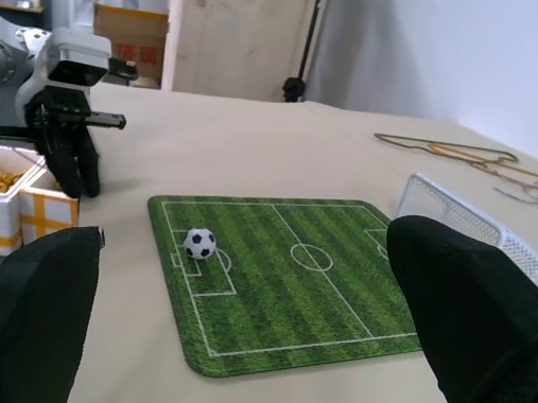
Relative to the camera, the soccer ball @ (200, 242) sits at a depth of 29.6cm.
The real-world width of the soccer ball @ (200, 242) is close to 2.3cm.
